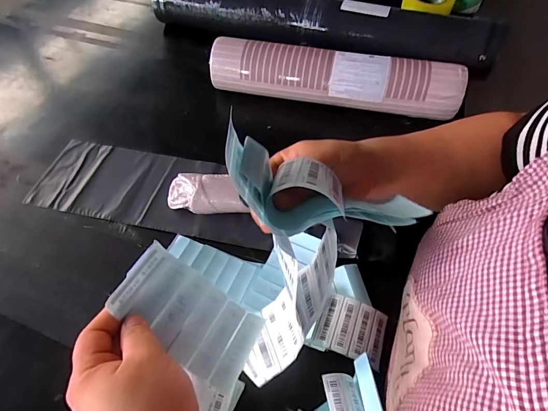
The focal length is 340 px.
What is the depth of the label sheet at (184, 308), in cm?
30.3
